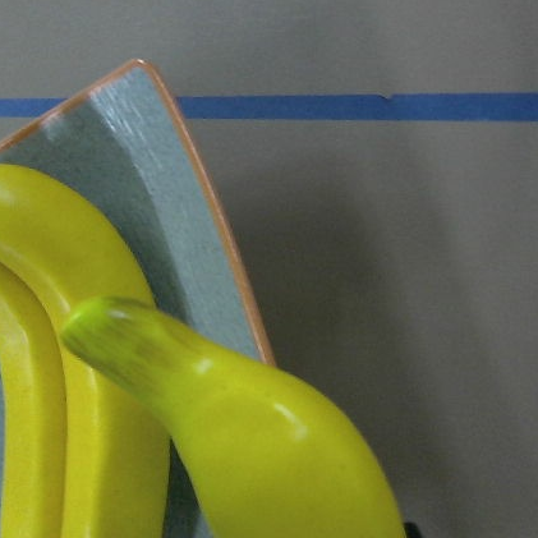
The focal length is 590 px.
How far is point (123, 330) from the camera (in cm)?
12.7
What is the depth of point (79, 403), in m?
0.178
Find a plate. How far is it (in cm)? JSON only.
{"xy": [116, 142], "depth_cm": 19.2}
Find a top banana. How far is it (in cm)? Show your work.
Position in the image: (279, 464)
Edge pixels: (185, 465), (295, 378)
Size in the image = sqrt((295 - 185)^2 + (465 - 378)^2) = 140 px
Physical size: about 2.8 cm
Depth = focal length * physical size / size in the image = 590 * 2.8 / 140 = 11.8 cm
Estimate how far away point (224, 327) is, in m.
0.171
